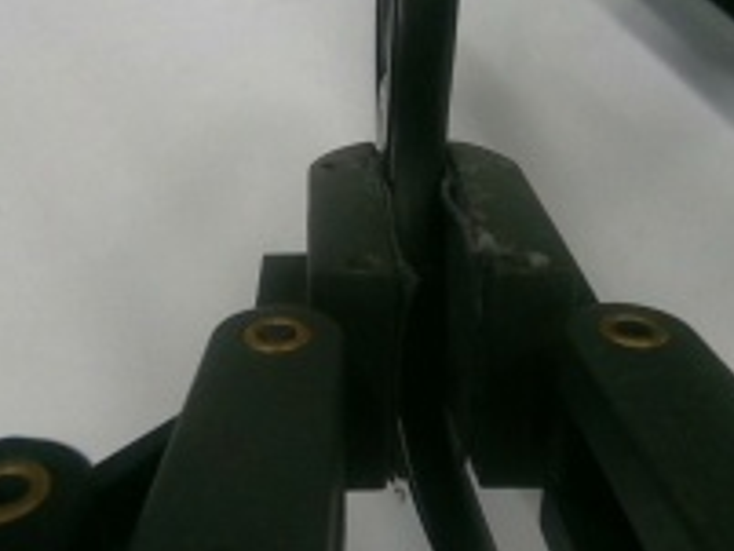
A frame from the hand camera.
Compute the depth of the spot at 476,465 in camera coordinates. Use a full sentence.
The depth of the spot at 476,465 is 8.3 centimeters.
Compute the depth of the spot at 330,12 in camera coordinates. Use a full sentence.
The depth of the spot at 330,12 is 14.7 centimeters.
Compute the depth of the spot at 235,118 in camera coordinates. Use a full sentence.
The depth of the spot at 235,118 is 15.0 centimeters.
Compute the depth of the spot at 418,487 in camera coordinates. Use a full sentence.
The depth of the spot at 418,487 is 9.5 centimeters.
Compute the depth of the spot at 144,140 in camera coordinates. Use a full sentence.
The depth of the spot at 144,140 is 15.6 centimeters.
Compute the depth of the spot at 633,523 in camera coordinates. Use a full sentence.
The depth of the spot at 633,523 is 6.2 centimeters.
